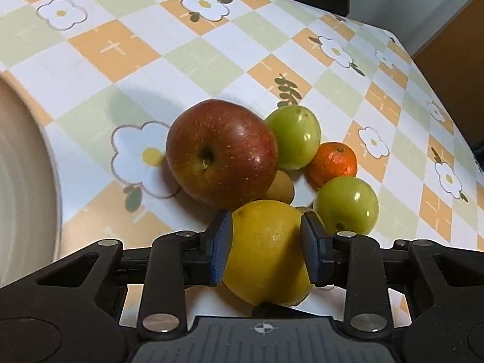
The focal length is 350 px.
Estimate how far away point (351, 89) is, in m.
0.397
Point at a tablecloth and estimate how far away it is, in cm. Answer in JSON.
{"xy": [121, 44], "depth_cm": 25.4}
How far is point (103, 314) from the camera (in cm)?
5.8
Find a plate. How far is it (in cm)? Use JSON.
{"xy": [12, 176], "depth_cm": 15.0}
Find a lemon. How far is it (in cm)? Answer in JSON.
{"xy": [267, 251], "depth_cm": 15.3}
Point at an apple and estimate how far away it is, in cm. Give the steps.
Position in the image: (222, 154)
Edge pixels: (170, 128), (272, 180)
Size in pixels = √((272 − 170)² + (180 − 128)²) = 114 px
Actual size ≈ 6.4 cm
Depth = focal length × actual size ÷ size in pixels = 350 × 6.4 ÷ 114 = 19.6 cm
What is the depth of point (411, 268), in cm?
8.9
